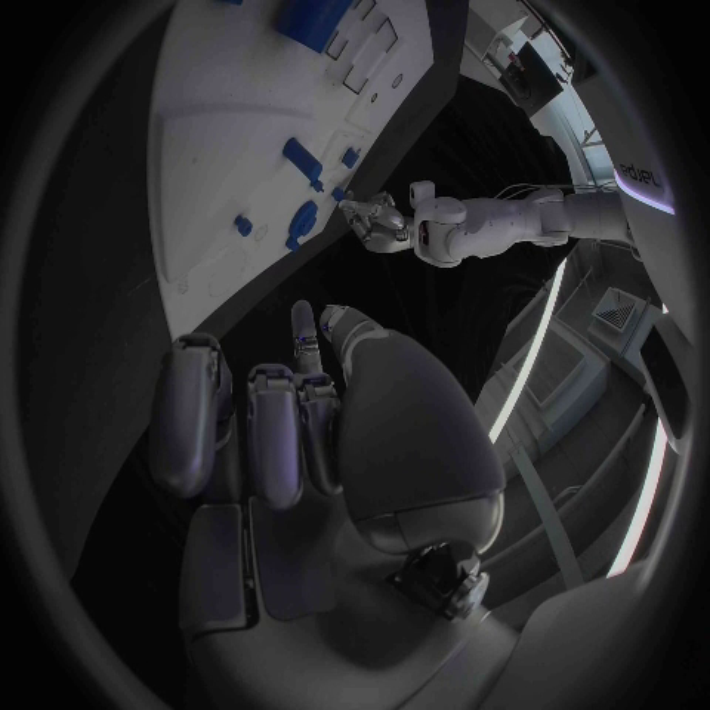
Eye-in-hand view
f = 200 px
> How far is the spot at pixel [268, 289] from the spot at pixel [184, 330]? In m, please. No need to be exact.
It comes to 0.24m.
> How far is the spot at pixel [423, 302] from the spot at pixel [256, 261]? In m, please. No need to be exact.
It comes to 0.76m.
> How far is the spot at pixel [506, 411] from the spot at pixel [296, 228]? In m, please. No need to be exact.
It comes to 1.71m.
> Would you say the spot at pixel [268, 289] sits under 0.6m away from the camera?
Yes.
